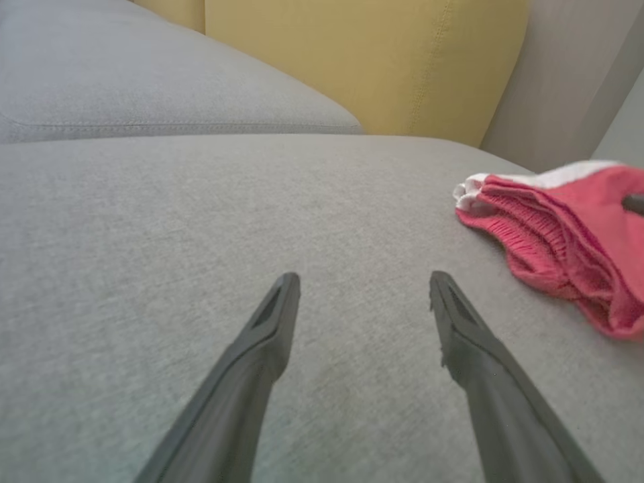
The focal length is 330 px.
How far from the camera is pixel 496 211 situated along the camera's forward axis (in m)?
0.217

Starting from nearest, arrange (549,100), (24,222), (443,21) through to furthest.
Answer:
(24,222), (443,21), (549,100)

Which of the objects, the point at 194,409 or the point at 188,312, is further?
the point at 188,312

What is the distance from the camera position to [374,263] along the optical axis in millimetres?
171

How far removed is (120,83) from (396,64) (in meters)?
0.452

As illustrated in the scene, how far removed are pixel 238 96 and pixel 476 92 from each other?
48.7 centimetres

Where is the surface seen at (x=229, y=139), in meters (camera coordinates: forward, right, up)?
(0.307, -0.080, 0.091)

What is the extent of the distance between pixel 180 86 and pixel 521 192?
0.491m

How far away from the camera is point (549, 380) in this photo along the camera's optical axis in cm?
13.1

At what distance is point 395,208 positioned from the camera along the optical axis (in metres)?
0.229

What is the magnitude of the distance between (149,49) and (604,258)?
779 millimetres

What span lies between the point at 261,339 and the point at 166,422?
45 mm

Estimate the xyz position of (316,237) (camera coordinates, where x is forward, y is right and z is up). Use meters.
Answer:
(0.181, -0.002, 0.002)

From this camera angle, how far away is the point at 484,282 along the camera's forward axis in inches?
6.96

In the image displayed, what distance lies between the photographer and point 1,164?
0.206m

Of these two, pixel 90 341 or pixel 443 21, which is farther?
pixel 443 21

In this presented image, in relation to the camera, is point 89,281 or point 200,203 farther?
point 200,203

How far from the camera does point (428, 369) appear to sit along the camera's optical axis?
124 millimetres

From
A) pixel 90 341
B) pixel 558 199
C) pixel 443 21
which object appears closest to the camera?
pixel 90 341

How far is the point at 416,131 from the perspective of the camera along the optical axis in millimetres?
650

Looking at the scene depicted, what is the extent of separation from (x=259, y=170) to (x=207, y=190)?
0.163 feet

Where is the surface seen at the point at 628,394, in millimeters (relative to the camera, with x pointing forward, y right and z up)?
(135, 149, -75)

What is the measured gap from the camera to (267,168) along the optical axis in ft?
0.821
